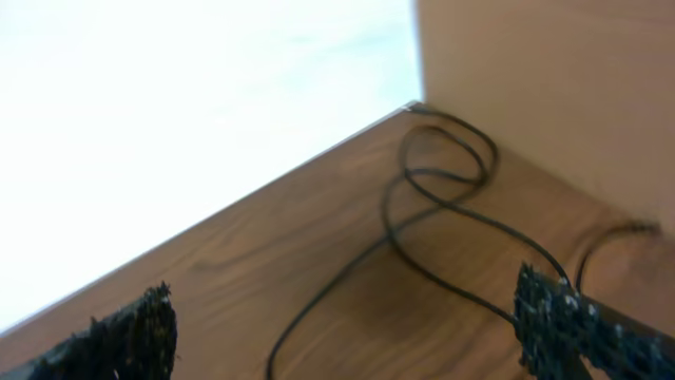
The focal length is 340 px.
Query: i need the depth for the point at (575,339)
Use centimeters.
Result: It's roughly 6.7 cm from the lens.
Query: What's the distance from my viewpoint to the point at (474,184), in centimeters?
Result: Roughly 39.7 cm.
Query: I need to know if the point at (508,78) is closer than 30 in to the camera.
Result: Yes
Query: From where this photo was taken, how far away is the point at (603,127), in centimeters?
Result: I'd say 30.7 cm.
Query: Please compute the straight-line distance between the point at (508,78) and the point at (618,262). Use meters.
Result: That's roughly 0.208 m.
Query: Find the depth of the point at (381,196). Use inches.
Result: It's about 16.4 in away.
